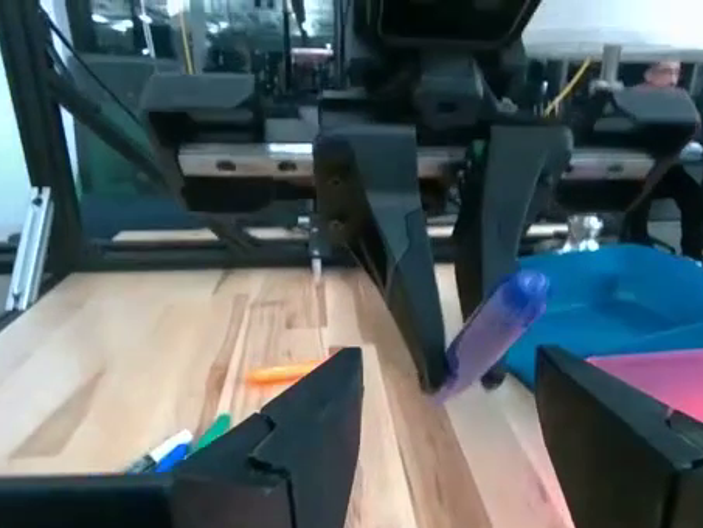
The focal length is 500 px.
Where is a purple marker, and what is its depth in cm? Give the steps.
Pixel: (512, 308)
Edges: (468, 317), (505, 350)
Span in pixels = √((505 − 468)² + (350 − 317)²) = 50 px
True span ≈ 1.2 cm
Depth = focal length × true span / span in pixels = 500 × 1.2 / 50 = 12.0 cm
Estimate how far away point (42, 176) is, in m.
0.583
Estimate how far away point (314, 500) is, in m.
0.069
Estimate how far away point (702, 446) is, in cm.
6.3
